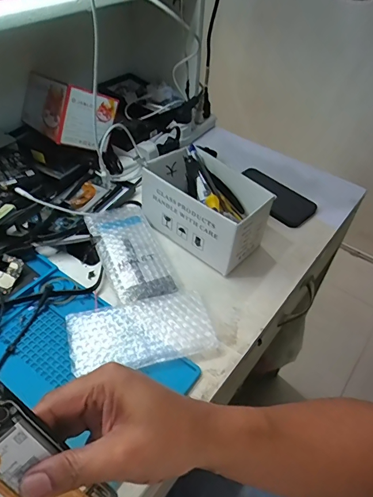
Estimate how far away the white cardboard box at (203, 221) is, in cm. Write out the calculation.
Opposite edges: (143, 167), (259, 246)
Real span ≈ 21.3 cm
Span in pixels = √((259 − 143)² + (246 − 167)²) = 140 px
Focal length ≈ 380 px
Distance from the camera = focal length × real span / span in pixels = 380 × 21.3 / 140 = 57.8 cm
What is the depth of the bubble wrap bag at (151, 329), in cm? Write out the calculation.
Opposite edges: (69, 350), (211, 320)
Real span ≈ 17.6 cm
Span in pixels = √((211 − 69)² + (350 − 320)²) = 145 px
Distance from the camera = focal length × real span / span in pixels = 380 × 17.6 / 145 = 46.1 cm
